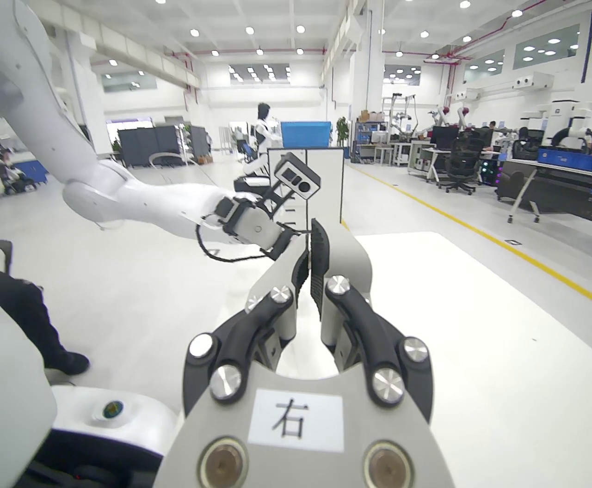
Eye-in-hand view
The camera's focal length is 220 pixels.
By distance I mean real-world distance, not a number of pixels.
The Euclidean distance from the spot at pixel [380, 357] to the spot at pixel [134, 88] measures 9.13 meters.
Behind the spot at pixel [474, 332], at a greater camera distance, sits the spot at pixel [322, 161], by 1.73 meters.
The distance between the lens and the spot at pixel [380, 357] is 0.07 meters.
